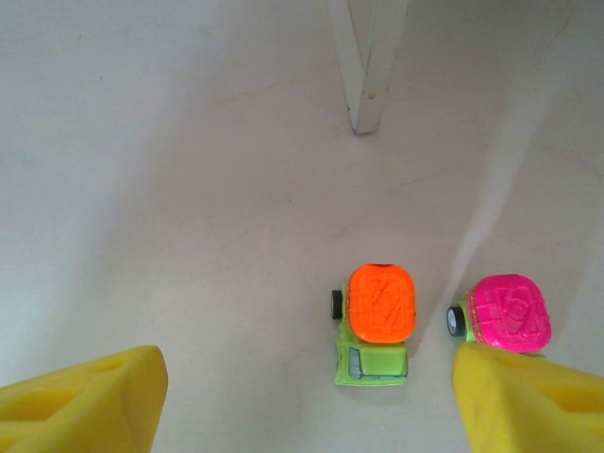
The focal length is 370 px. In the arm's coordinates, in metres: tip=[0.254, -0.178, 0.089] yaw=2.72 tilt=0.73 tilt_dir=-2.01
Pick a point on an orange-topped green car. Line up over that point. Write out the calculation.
Orange-topped green car: at (376, 326)
Where the gripper would land: (306, 350)
Offset right in the picture ~ 0.025 m
Offset up in the picture ~ 0.010 m
Picture right, in the arm's axes = (cos(yaw), sin(yaw)) = (cos(2.72), sin(2.72)) = (-0.912, 0.409)
Picture up, in the arm's axes = (-sin(yaw), cos(yaw)) = (-0.409, -0.912)
Move = offset right * picture right + offset up * picture up = 0.025 * (-0.912, 0.409) + 0.010 * (-0.409, -0.912) = (-0.027, 0.001) m
Goal = tip + move = (0.254, -0.178) + (-0.027, 0.001) = (0.227, -0.177) m
Length of the move = sqrt((-0.027)**2 + 0.001**2) = 0.027 m
Lined up already (within 0.02 m)? 0.027 >= 0.02, so no
